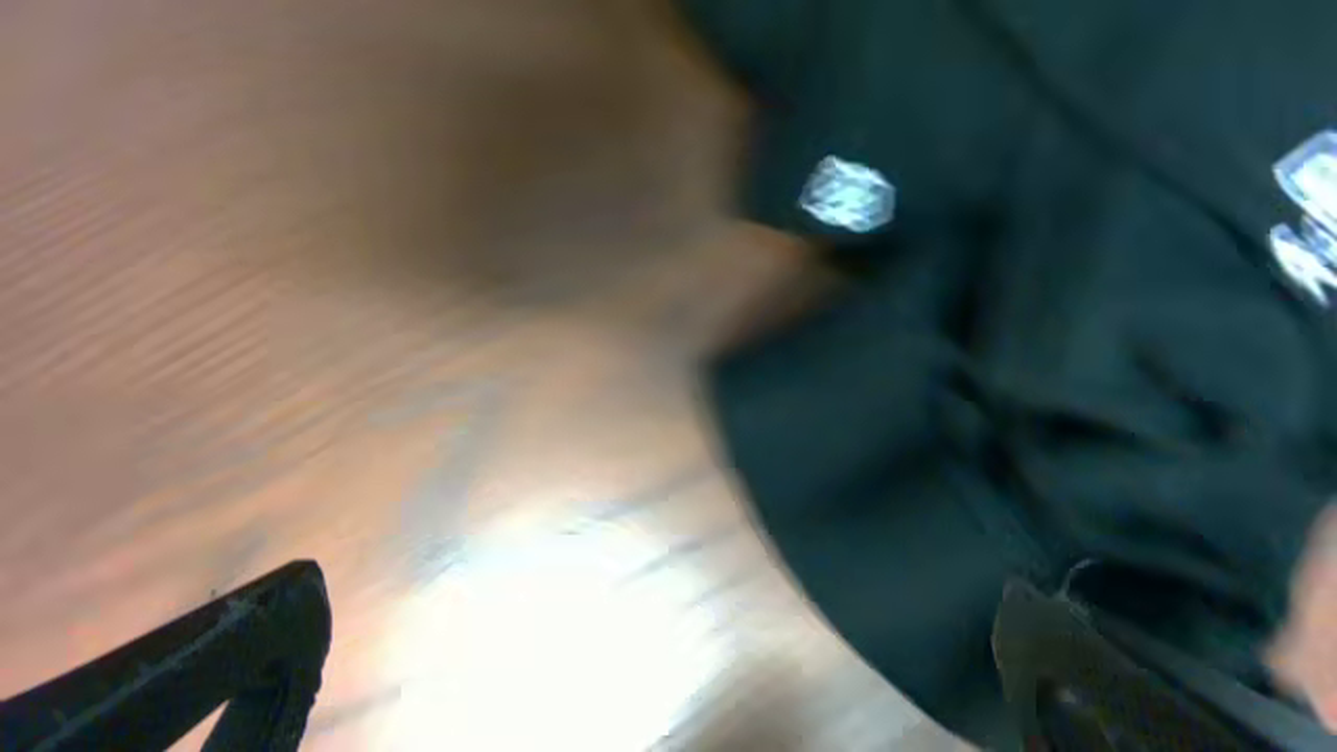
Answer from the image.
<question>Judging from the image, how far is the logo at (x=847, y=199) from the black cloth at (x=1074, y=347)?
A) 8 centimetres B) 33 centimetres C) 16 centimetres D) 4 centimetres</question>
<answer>A</answer>
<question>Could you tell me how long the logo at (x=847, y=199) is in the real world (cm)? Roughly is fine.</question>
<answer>3 centimetres.</answer>
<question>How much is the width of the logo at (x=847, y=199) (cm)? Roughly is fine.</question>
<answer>2 centimetres.</answer>
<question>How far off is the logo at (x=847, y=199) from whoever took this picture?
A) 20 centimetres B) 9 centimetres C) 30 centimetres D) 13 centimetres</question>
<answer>A</answer>
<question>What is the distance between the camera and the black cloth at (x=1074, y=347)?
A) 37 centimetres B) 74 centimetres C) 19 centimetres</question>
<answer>C</answer>
